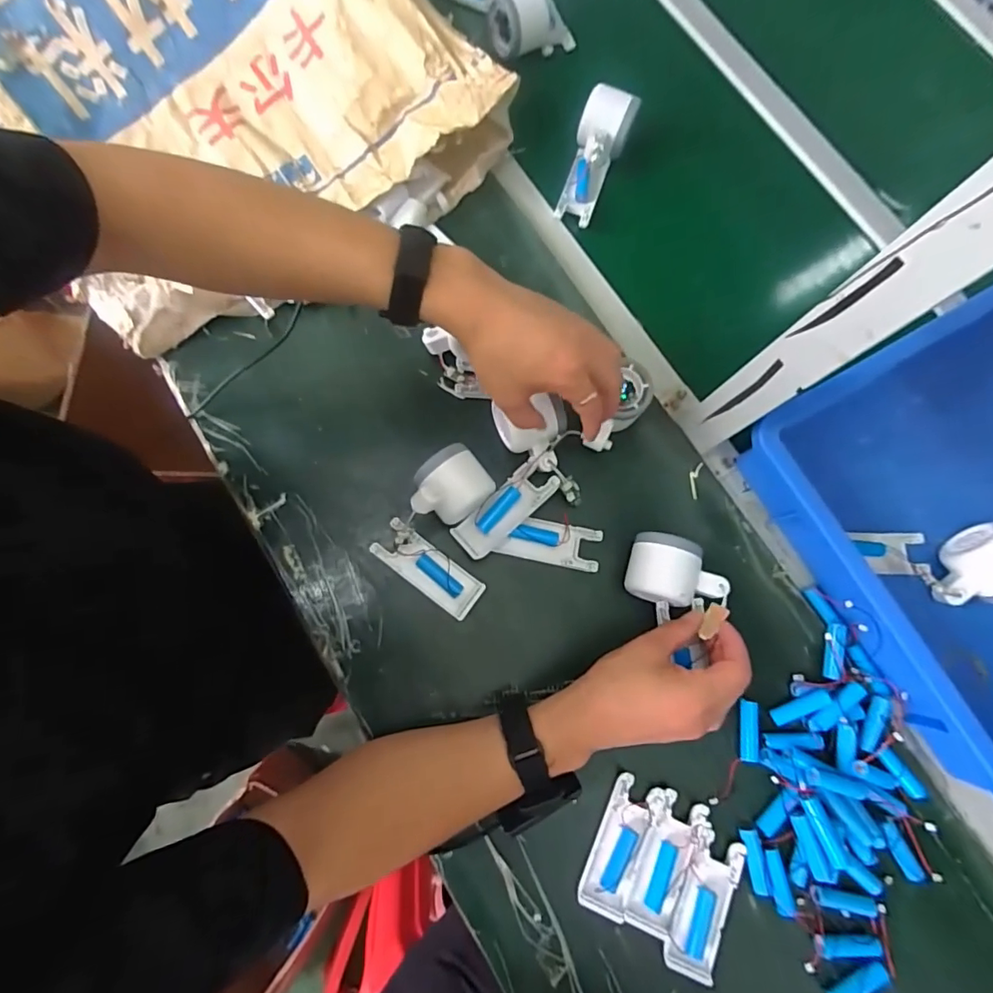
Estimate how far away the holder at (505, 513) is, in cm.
46.3
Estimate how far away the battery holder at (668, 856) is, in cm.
41.3
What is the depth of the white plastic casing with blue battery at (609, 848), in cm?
42.6
